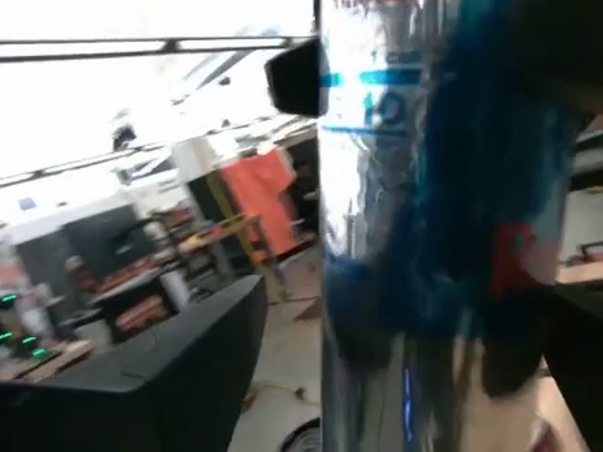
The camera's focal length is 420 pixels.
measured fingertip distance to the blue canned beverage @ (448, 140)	0.051 m
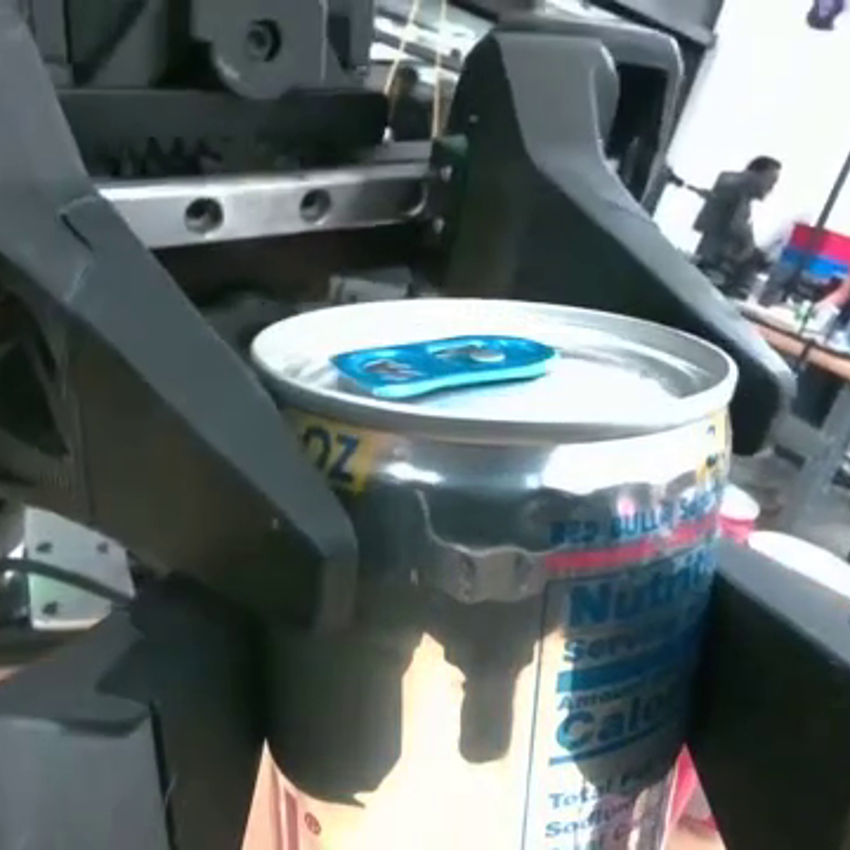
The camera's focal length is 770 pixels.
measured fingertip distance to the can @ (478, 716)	0.041 m
